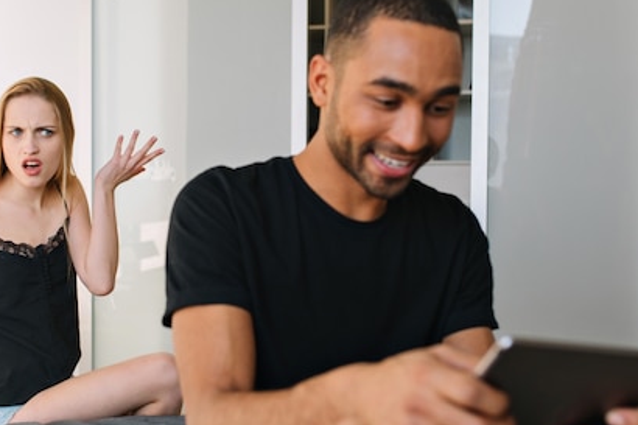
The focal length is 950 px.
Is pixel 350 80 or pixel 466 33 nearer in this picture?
pixel 350 80

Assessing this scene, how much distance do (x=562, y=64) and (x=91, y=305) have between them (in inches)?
77.5

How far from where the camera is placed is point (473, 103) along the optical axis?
3.34 meters

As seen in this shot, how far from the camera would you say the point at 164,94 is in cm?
363

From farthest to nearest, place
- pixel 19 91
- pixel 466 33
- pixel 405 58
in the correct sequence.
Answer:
pixel 466 33, pixel 19 91, pixel 405 58

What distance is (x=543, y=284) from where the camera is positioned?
332 centimetres

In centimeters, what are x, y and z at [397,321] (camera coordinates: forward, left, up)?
(135, -11, -15)

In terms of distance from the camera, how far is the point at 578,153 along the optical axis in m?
3.29

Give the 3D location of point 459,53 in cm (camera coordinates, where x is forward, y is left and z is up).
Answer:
(128, -19, 21)

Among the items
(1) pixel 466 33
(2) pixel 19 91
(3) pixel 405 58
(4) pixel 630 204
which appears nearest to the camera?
(3) pixel 405 58

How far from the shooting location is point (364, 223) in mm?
1369

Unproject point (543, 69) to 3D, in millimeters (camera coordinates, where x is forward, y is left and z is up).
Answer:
(3315, -772, 492)

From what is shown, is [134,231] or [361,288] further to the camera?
[134,231]

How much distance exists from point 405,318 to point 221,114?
2.33m

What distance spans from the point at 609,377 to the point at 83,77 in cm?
306

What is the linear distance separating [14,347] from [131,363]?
30 centimetres

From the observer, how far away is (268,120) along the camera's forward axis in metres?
3.53

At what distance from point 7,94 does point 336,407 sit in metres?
1.73

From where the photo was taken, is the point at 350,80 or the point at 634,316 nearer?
the point at 350,80

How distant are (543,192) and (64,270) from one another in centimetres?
170

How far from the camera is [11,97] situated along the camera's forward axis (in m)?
2.45

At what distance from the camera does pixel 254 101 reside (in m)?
3.54

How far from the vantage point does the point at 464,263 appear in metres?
1.42
